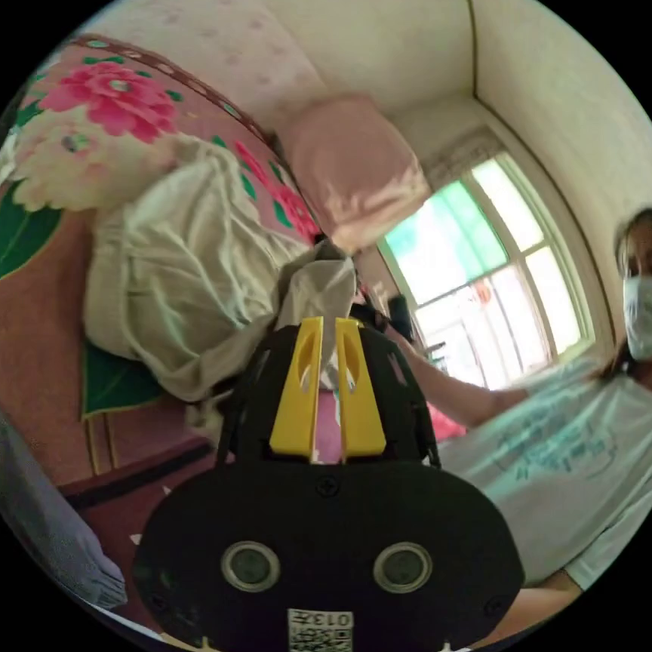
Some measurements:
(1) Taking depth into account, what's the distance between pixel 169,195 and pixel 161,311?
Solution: About 25 centimetres
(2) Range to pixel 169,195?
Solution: About 29 centimetres
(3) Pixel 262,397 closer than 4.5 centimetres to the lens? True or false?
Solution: False
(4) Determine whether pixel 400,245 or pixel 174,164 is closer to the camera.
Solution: Pixel 174,164
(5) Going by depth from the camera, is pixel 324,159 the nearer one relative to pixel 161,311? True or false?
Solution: False
